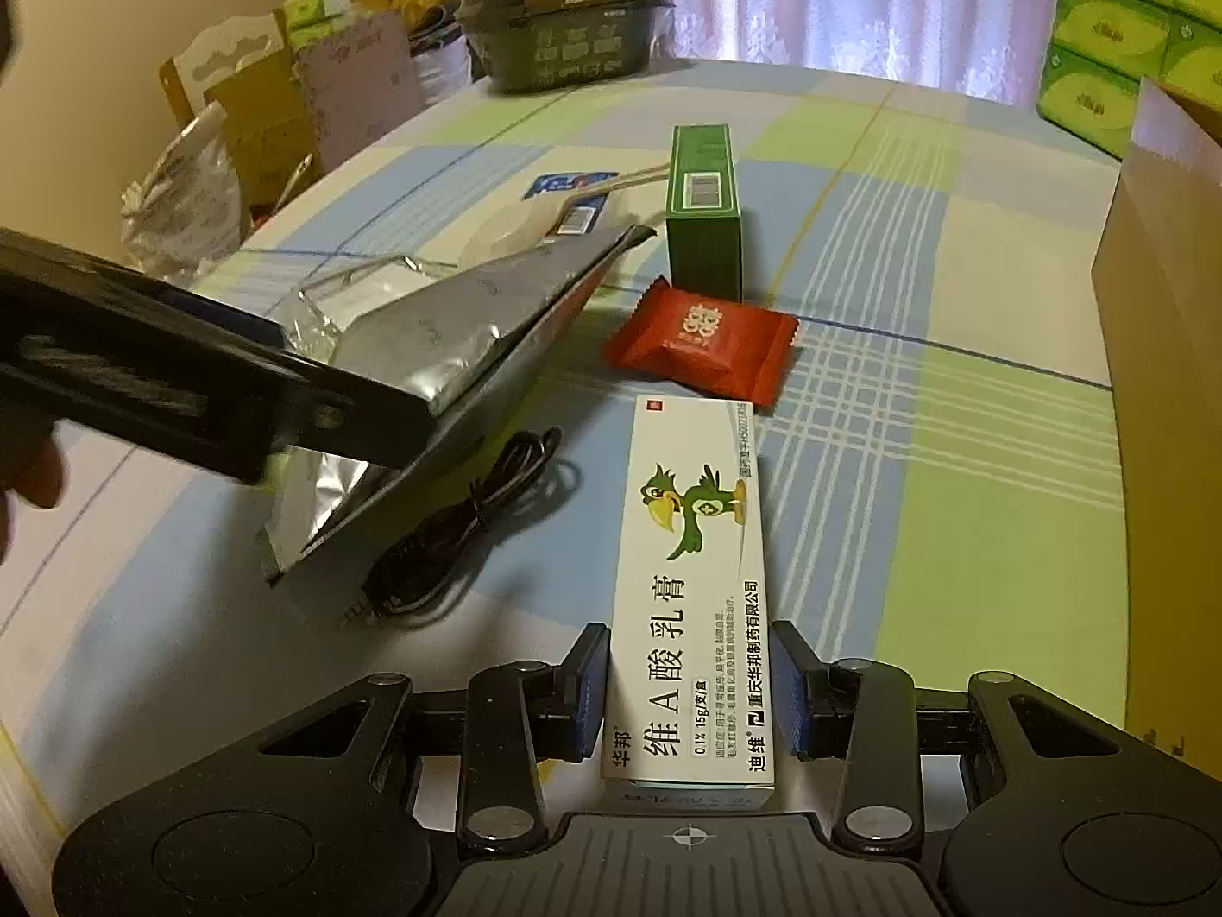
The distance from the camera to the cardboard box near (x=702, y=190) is 25.9 centimeters.
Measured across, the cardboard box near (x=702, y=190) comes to 3.0 centimeters.
